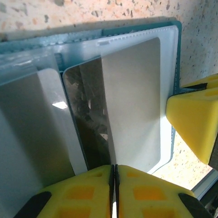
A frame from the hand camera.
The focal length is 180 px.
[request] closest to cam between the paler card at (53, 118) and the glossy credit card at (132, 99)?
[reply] the paler card
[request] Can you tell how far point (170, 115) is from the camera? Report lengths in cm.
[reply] 11.1 centimetres
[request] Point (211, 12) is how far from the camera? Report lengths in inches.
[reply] 4.9 inches
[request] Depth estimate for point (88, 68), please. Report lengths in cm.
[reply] 7.0 centimetres
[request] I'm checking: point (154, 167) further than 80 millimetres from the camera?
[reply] yep
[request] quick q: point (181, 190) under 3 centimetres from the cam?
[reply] nope
